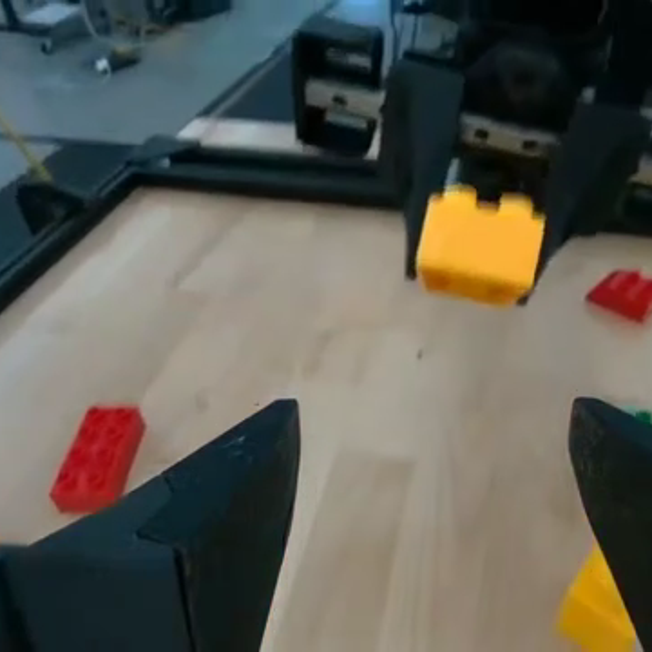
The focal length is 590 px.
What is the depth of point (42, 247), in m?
0.52
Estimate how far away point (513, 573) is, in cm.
30.3
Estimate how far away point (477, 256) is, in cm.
17.4
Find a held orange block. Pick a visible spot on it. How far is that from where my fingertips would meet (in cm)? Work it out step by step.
Where the fingertips would meet: pixel (434, 433), depth ≈ 11.0 cm
Held orange block: pixel (479, 245), depth ≈ 17.4 cm
Forward = object depth - fingertip depth = 17.4 - 11.0 = 6.4 cm
Right of the fingertips ≈ 1.9 cm
Down from the fingertips ≈ -4.4 cm
Straight-line distance = √(forward² + right² + down²) = √(6.4² + 1.9² + (-4.4)²) = 8.0 cm
